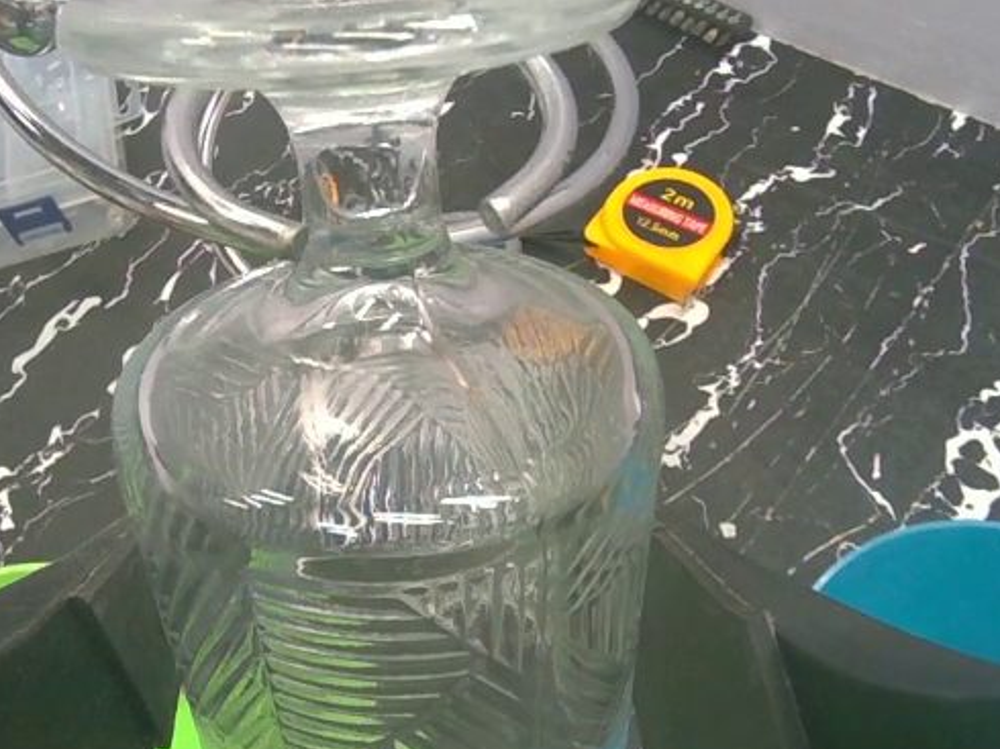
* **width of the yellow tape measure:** 2.2 inches
